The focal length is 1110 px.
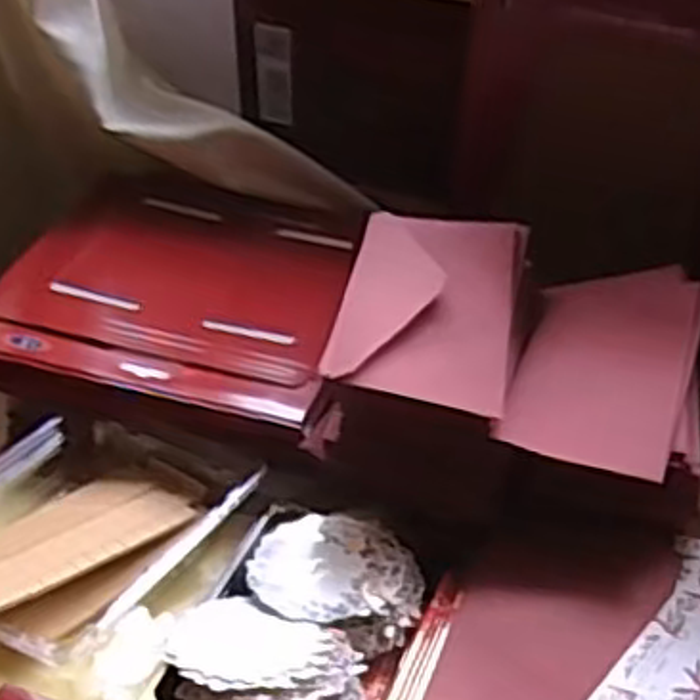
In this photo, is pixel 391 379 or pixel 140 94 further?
pixel 140 94

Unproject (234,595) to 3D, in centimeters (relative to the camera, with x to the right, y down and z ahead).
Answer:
(-5.8, 12.4, 55.5)

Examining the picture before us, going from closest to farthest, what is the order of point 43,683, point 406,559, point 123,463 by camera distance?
point 43,683 → point 406,559 → point 123,463

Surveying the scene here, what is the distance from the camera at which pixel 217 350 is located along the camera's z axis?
68.6cm

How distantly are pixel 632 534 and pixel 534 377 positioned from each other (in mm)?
104

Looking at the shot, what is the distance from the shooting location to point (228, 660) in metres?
0.497

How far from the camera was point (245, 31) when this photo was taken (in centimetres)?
82.9

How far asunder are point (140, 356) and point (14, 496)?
11.0cm

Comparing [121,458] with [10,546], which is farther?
[121,458]

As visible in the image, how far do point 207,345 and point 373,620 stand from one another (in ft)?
0.734

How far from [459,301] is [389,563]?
156mm

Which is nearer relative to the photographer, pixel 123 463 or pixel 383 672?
pixel 383 672

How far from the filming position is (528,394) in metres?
0.613

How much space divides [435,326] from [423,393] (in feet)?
0.166

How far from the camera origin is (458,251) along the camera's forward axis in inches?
25.95

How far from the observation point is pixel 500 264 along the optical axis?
0.657 meters

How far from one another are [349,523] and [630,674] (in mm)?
169

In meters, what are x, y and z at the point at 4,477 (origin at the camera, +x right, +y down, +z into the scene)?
(-0.191, 0.072, 0.630)

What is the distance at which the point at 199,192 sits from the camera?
0.826 metres

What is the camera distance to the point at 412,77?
84.3 centimetres

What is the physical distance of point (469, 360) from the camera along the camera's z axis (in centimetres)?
59.8

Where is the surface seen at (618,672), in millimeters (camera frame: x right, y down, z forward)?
(128, 153, 508)

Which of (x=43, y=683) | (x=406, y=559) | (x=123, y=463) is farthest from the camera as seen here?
(x=123, y=463)
